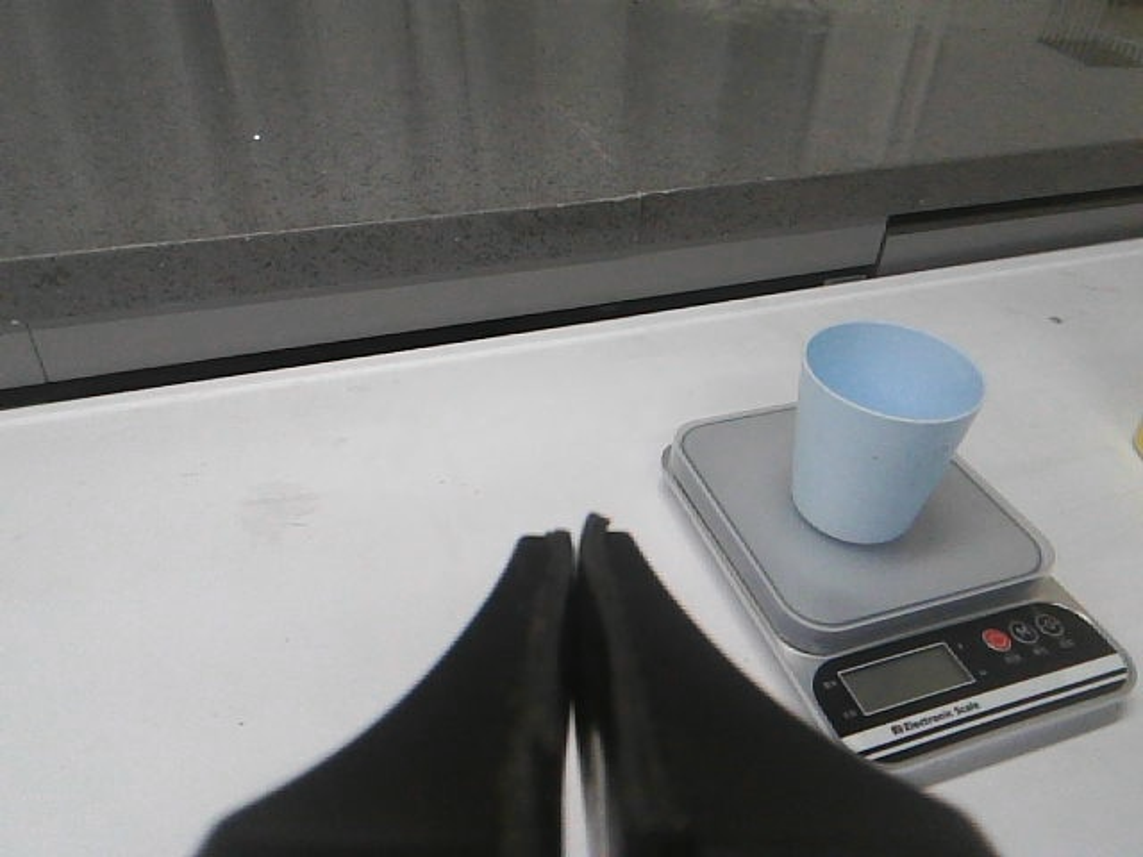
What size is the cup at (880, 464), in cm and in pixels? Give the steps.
True size ≈ 10.1 cm
Edges: (869, 543), (900, 327)
Size in the image = √((900 − 869)² + (543 − 327)²) = 218 px
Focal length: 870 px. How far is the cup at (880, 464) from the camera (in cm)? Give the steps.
Distance from the camera = focal length × true size / size in the image = 870 × 10.1 / 218 = 40.3 cm
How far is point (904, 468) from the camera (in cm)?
36.9
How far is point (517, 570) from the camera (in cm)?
10.7
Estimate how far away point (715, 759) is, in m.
0.065
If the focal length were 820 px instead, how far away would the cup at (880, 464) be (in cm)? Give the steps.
Distance from the camera = focal length × true size / size in the image = 820 × 10.1 / 218 = 38.0 cm
